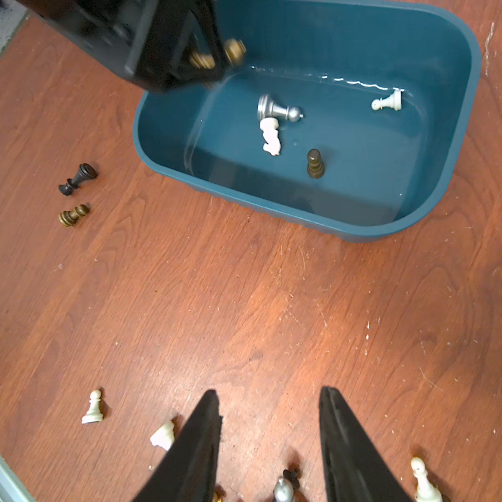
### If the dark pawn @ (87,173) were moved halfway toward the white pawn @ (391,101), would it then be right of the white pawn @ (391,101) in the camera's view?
no

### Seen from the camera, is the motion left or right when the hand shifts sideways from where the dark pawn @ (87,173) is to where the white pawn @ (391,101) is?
right

